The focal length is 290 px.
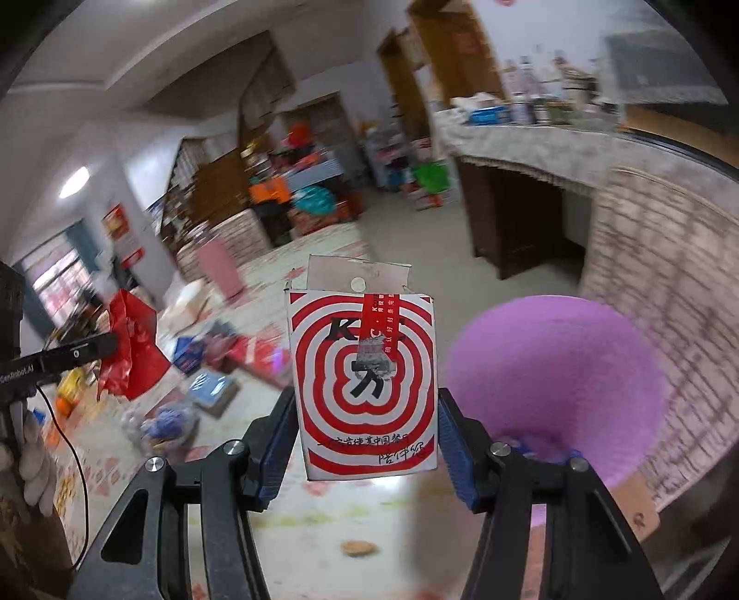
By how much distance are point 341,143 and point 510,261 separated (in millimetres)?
4007

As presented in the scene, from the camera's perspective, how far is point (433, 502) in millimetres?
169

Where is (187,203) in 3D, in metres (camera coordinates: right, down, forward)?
(-2.690, -1.753, 3.430)

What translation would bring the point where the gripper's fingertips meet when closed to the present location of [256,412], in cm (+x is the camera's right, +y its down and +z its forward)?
(-12.7, 7.2, 17.0)

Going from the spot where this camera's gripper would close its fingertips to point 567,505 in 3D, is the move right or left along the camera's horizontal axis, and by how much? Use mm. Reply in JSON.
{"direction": "right", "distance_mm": 52}

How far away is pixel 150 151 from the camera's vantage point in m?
3.131

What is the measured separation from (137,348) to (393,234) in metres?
2.560

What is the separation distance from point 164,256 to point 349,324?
347.2 centimetres

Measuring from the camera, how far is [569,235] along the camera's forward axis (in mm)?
1357

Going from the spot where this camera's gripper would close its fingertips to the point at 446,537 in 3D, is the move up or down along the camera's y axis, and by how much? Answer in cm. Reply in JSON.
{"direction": "down", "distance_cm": 11.2}

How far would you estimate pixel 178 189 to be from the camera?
10.655 feet

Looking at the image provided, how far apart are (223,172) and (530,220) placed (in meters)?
4.001

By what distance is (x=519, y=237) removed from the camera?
137.6cm

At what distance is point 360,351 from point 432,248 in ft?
7.023

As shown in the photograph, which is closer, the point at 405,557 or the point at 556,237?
the point at 405,557

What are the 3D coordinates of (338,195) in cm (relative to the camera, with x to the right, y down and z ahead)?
(-29.2, -137.1, 292.4)

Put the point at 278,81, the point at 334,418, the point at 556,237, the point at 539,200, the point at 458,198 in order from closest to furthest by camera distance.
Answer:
the point at 334,418
the point at 539,200
the point at 556,237
the point at 458,198
the point at 278,81

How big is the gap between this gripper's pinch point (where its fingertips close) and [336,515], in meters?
0.130

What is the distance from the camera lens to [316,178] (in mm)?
2722

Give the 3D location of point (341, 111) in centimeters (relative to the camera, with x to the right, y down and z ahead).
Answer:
(-40.1, -351.7, 386.0)

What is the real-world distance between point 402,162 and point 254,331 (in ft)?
12.680

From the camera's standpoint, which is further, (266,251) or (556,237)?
(556,237)

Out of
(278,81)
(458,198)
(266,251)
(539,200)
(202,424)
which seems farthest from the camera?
(278,81)

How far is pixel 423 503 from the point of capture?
0.170 meters

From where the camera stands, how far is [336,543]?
0.162 metres

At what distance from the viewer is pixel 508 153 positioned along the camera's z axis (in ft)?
2.913

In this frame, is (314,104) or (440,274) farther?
(314,104)
